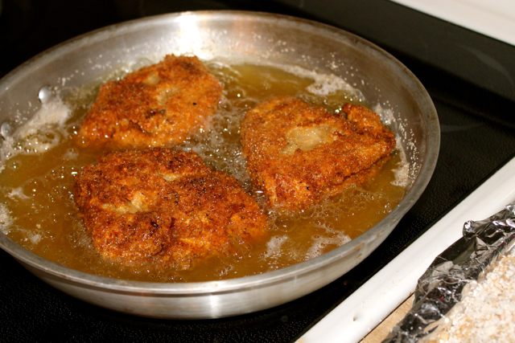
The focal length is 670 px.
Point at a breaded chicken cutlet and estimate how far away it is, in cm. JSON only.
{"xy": [164, 207], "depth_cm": 43.2}
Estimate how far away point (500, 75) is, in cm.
54.1
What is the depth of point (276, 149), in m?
0.466
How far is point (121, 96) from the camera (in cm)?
51.5
